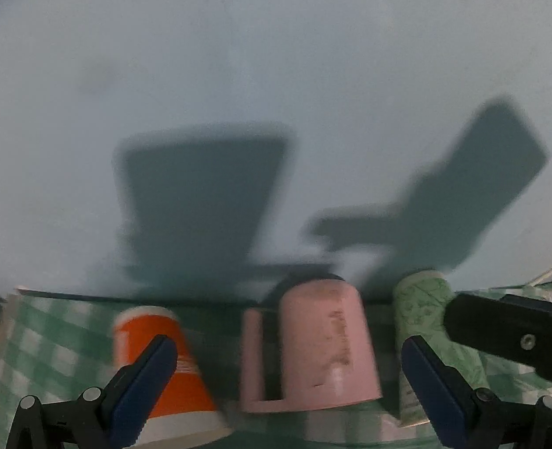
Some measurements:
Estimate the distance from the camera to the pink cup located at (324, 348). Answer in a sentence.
The depth of the pink cup located at (324, 348) is 16.3 centimeters.
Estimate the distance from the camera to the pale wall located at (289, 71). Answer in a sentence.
The depth of the pale wall located at (289, 71) is 10.7 centimeters.
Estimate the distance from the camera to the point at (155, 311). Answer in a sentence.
The depth of the point at (155, 311) is 18.7 centimeters.
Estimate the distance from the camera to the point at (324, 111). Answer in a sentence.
The depth of the point at (324, 111) is 12.2 centimeters.
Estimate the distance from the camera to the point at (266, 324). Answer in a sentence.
The depth of the point at (266, 324) is 24.1 centimeters.
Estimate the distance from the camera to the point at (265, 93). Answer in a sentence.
The depth of the point at (265, 93) is 11.5 centimeters.
